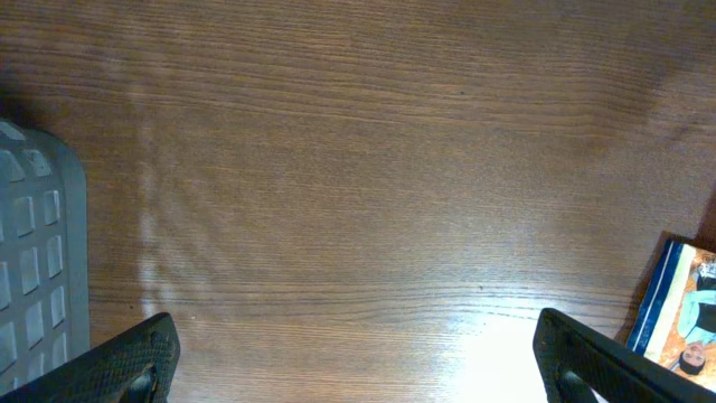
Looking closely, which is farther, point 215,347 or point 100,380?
point 215,347

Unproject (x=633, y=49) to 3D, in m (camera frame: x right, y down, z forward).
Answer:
(0.210, -0.117, 0.275)

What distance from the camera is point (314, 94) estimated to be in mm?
274

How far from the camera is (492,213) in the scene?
0.981 feet

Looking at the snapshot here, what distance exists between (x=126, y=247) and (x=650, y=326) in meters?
0.456

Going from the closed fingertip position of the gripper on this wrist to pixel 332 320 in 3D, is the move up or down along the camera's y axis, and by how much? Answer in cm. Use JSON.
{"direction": "down", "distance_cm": 6.9}

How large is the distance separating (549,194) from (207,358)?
1.066ft

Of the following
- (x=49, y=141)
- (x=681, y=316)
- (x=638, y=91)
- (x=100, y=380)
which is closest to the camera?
(x=100, y=380)

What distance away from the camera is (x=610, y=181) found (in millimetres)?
297

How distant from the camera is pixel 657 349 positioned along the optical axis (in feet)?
1.069

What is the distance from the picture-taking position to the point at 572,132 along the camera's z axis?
287 mm

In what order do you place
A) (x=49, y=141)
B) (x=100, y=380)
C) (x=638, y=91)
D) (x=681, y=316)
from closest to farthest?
(x=100, y=380) < (x=49, y=141) < (x=638, y=91) < (x=681, y=316)

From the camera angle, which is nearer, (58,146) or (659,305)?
(58,146)

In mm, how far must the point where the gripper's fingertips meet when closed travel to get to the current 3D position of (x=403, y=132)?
210

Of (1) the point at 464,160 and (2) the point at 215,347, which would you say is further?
(2) the point at 215,347

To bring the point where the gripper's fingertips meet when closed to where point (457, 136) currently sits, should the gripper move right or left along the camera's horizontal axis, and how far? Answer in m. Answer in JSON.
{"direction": "right", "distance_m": 0.078}

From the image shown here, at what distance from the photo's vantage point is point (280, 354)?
319 millimetres

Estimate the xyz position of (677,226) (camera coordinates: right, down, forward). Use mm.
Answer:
(272, 21, 307)

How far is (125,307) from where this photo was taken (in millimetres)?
305

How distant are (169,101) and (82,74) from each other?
0.065 metres

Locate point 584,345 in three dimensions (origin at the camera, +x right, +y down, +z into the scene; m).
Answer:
(0.048, 0.030, 0.076)

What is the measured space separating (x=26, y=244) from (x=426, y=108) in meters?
0.277

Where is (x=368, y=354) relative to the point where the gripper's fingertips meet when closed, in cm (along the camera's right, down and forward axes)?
(1.0, 10.1, 22.7)

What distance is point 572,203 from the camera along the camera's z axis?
29.9 cm

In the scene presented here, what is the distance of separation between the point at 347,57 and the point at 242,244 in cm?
16.9

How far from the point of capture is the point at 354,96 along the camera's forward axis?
276mm

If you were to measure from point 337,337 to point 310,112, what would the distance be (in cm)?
19.2
